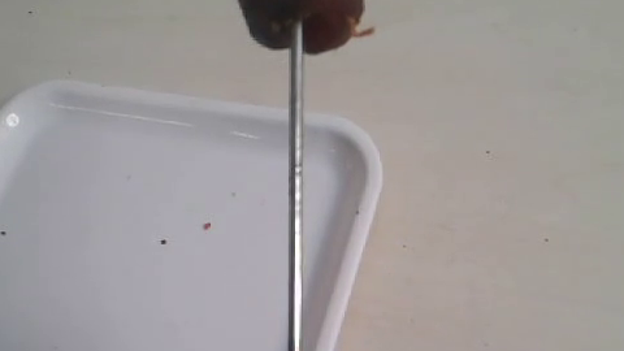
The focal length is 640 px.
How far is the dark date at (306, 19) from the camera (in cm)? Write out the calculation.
Physical span ≈ 2.0 cm
Edges: (245, 19), (360, 19)
Span in pixels = 360 - 245 = 115 px
Depth = focal length * physical span / span in pixels = 640 * 2.0 / 115 = 11.1 cm
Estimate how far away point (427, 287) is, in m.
0.239
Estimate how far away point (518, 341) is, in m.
0.224
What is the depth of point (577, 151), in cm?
24.8
